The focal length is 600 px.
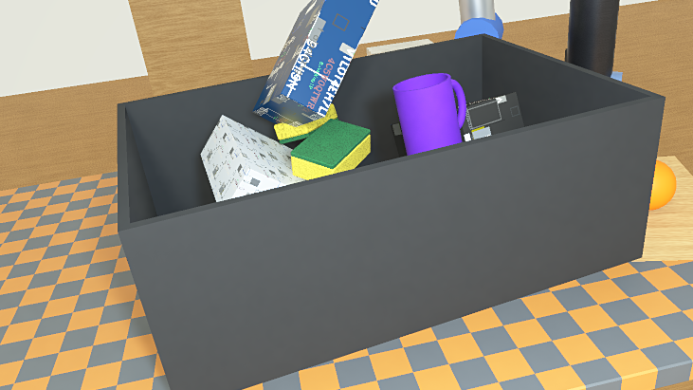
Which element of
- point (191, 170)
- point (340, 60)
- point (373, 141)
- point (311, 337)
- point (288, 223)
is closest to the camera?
point (288, 223)

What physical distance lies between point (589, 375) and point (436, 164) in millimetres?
268

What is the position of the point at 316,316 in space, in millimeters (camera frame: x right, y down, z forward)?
(-32, 129, 641)

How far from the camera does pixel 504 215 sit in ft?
2.199

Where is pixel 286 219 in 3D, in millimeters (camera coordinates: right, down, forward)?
(-58, 24, 581)

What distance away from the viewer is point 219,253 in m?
0.573

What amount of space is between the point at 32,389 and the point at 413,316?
0.439 m

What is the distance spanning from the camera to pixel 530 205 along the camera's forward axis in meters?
0.677

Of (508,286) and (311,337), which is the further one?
(508,286)

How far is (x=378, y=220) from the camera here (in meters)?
0.617

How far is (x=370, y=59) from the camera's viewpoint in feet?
3.146

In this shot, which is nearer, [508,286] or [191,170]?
[508,286]

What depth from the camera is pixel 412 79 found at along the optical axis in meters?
0.736

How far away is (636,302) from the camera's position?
0.703 metres

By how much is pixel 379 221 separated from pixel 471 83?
50.8cm

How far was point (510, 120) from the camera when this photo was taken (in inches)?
31.72

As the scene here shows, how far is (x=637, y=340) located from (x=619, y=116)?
24.8 cm
